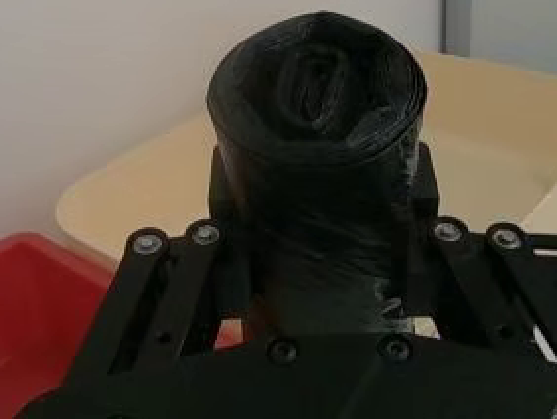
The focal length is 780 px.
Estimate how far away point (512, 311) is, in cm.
14.3
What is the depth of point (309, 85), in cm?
15.4
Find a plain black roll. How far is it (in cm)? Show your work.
Pixel: (317, 101)
Edge pixels: (227, 177), (413, 168)
Apparent size = sqrt((413 - 227)**2 + (177 - 168)**2) = 186 px
Real size ~ 3.7 cm
Depth = focal length * real size / apparent size = 780 * 3.7 / 186 = 15.5 cm
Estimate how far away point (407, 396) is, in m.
0.109
